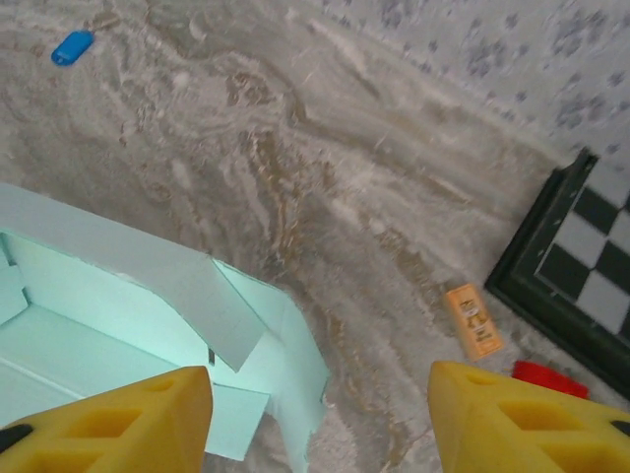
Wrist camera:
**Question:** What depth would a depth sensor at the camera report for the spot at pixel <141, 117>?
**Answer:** ~369 millimeters.

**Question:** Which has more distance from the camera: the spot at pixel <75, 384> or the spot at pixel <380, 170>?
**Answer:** The spot at pixel <380, 170>.

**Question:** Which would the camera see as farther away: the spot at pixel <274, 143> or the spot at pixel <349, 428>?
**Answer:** The spot at pixel <274, 143>.

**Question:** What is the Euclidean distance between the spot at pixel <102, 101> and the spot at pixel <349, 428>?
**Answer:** ~370 millimeters.

